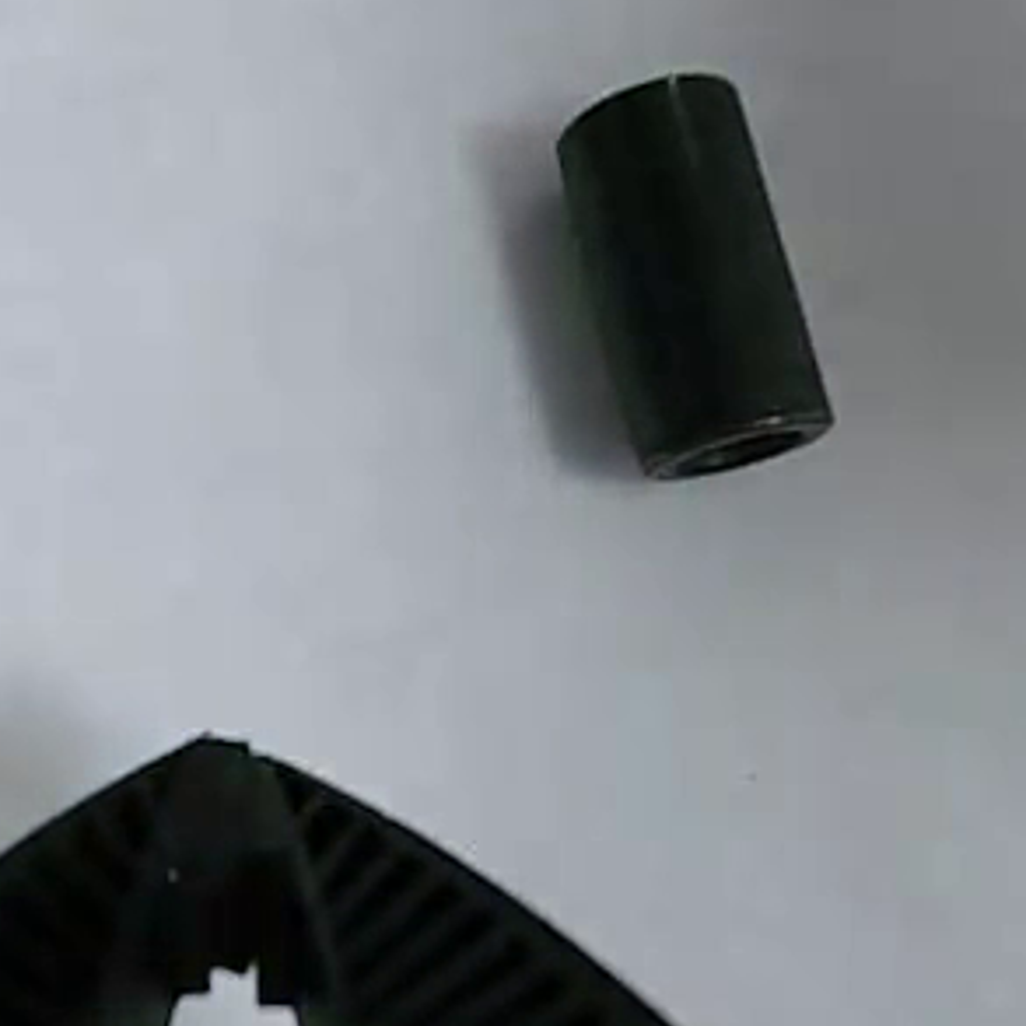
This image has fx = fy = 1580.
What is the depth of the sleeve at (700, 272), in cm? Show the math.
Actual size: about 1.8 cm
Endpoints: (587, 306), (782, 248)
Apparent size = sqrt((782 - 587)^2 + (306 - 248)^2) = 203 px
Distance from the camera = focal length * actual size / apparent size = 1580 * 1.8 / 203 = 14.0 cm
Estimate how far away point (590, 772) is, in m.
0.15
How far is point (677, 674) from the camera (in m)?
0.15
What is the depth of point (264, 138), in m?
0.16
